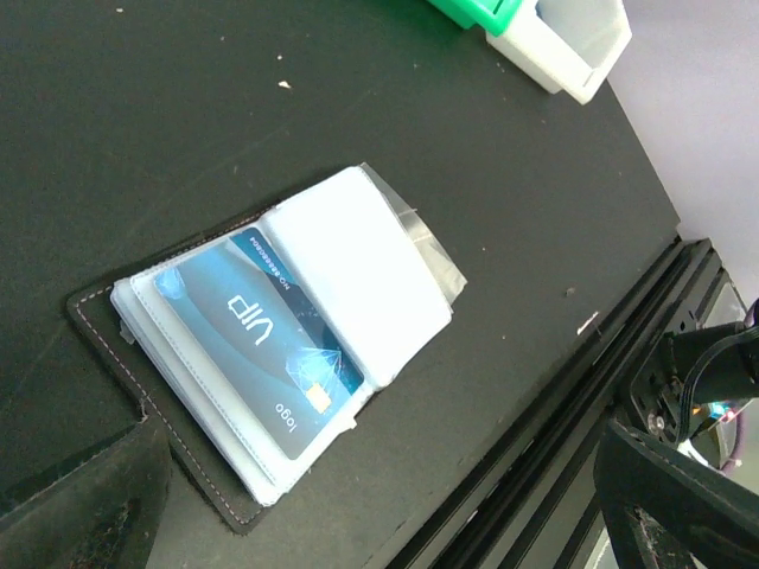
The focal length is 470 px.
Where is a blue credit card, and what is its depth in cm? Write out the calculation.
Location: (233, 293)
Edge pixels: (202, 253), (329, 419)
Size in the image = √((329 - 202)² + (419 - 253)²) = 209 px
True size ≈ 8.4 cm
Depth = focal length × true size / size in the image = 470 × 8.4 / 209 = 18.9 cm
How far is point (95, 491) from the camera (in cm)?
7.1
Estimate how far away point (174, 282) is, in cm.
16.9
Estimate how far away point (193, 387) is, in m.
0.163
